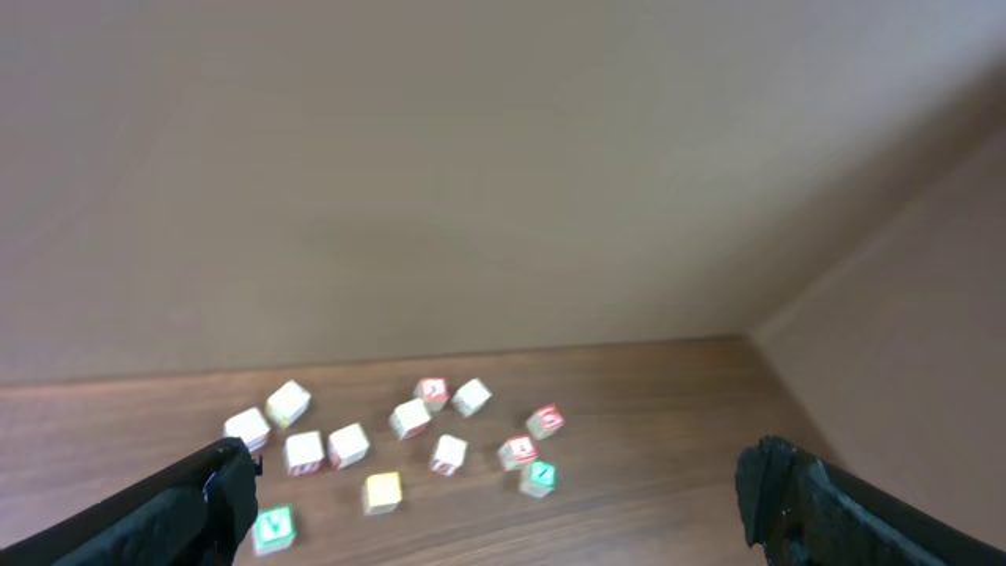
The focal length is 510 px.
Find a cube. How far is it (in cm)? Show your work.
Position in the image: (348, 441)
Opposite edges: (329, 453), (365, 438)
Span in the image = √((365 - 329)² + (453 - 438)²) = 39 px
Actual span ≈ 3.8 cm
Distance from the camera = focal length × actual span / span in the image = 510 × 3.8 / 39 = 49.7 cm
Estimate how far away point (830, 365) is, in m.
0.92
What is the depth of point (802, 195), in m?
0.68
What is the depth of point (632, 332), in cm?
84.3
